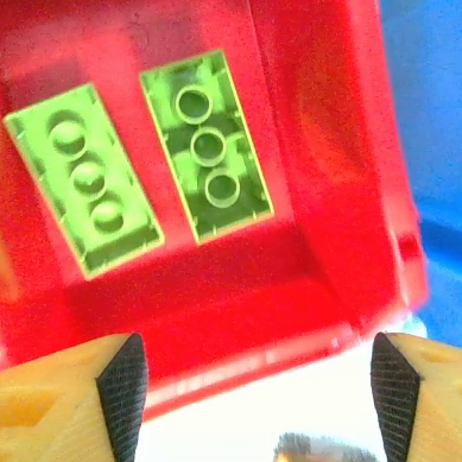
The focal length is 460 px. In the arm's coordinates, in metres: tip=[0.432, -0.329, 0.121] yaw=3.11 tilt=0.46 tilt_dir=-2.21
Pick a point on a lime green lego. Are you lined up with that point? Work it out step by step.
Lime green lego: at (64, 137)
Spot straight below the gripper: (188, 251)
Gap right in the image ≈ -0.044 m
Gap up in the image ≈ 0.047 m
Image right, in the arm's axes = (cos(yaw), sin(yaw)) = (cos(3.11), sin(3.11)) = (-1.000, 0.032)
Image up, in the arm's axes = (-sin(yaw), cos(yaw)) = (-0.032, -1.000)
Move = gap right × image right + gap up × image up = -0.044 × (-1.000, 0.032) + 0.047 × (-0.032, -1.000) = (0.042, -0.048) m
New position = tip + move = (0.432, -0.329) + (0.042, -0.048) = (0.474, -0.377) m
Length of the move = √(0.042² + (-0.048)²) = 0.064 m
Lined up (within 0.02 m)? 0.064 ≥ 0.02, so no
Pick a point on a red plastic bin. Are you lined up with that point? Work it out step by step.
Red plastic bin: at (4, 4)
Spot straight below the gripper: (188, 251)
Gap right in the image ≈ -0.064 m
Gap up in the image ≈ 0.094 m
Image right, in the arm's axes = (cos(yaw), sin(yaw)) = (cos(3.11), sin(3.11)) = (-1.000, 0.032)
Image up, in the arm's axes = (-sin(yaw), cos(yaw)) = (-0.032, -1.000)
Move = gap right × image right + gap up × image up = -0.064 × (-1.000, 0.032) + 0.094 × (-0.032, -1.000) = (0.061, -0.096) m
New position = tip + move = (0.432, -0.329) + (0.061, -0.096) = (0.493, -0.425) m
Length of the move = √(0.061² + (-0.096)²) = 0.114 m
Lined up (within 0.02 m)? 0.114 ≥ 0.02, so no
